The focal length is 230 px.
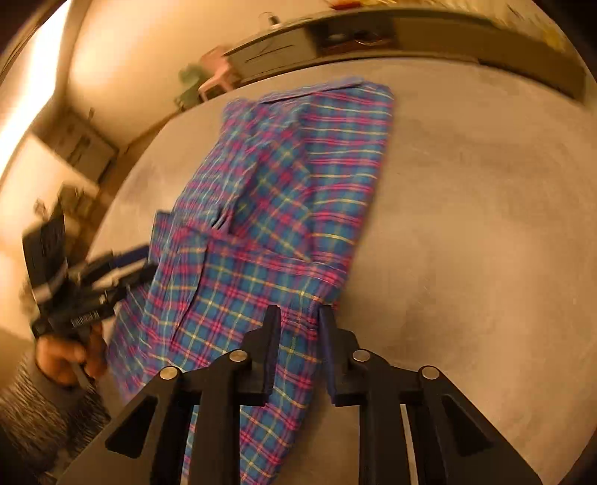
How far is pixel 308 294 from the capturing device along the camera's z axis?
13.4cm

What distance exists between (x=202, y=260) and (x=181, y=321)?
5.6cm

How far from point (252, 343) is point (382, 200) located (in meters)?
0.12

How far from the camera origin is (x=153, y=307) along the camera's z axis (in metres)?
0.19

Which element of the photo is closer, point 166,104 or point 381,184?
point 381,184

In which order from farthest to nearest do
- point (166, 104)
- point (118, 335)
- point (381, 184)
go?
1. point (166, 104)
2. point (118, 335)
3. point (381, 184)

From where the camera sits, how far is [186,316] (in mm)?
169

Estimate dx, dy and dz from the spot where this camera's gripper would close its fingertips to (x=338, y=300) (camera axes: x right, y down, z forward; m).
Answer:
(0.023, -0.007, 0.007)

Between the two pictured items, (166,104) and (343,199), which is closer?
(343,199)

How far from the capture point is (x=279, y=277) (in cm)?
14.9

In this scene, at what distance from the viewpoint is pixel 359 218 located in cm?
14.9

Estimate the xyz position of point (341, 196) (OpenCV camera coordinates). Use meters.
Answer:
(0.030, -0.040, 0.158)

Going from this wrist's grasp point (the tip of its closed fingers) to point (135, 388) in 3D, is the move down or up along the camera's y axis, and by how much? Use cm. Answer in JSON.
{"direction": "down", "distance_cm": 11.6}

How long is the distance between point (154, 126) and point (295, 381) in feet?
12.07

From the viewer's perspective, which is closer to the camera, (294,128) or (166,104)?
(294,128)

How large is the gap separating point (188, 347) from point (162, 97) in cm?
305.1

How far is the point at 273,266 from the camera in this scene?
0.15 m

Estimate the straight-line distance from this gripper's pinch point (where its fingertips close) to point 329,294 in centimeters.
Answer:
2.0

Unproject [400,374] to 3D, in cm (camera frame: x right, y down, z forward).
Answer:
(3.3, 4.0, 6.3)

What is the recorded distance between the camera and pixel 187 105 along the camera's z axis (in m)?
1.66

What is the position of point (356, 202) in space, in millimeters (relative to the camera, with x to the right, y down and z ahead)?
(40, -35, 152)

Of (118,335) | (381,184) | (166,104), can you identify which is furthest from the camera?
(166,104)

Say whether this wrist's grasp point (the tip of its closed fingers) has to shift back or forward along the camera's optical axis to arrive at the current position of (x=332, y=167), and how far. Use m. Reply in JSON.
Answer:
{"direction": "forward", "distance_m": 0.043}

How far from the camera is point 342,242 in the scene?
14.6cm

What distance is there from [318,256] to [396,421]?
0.11 metres

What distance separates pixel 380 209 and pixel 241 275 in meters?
0.11

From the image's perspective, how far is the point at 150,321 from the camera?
0.605 ft
